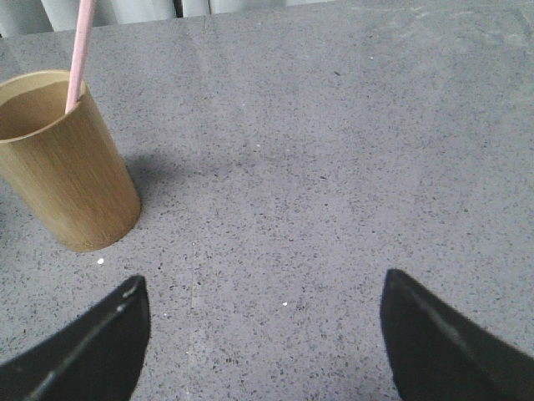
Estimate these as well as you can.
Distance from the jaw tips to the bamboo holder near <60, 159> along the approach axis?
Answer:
17.1 cm.
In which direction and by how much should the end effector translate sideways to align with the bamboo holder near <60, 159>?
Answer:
14.2 cm left.
